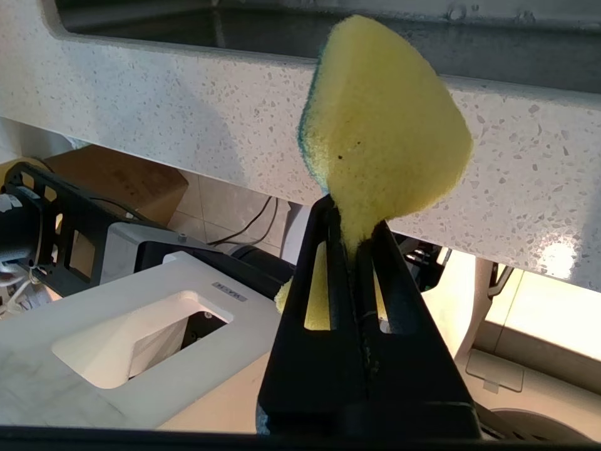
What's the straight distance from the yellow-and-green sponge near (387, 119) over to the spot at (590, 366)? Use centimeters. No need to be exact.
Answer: 133 cm
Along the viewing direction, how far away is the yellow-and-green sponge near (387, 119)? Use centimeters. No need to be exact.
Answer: 11 cm
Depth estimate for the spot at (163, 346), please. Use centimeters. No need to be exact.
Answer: 43 cm
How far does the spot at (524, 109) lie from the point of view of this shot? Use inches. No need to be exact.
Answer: 8 in
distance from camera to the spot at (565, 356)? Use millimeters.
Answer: 1124 mm
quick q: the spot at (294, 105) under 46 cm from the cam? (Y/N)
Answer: Y
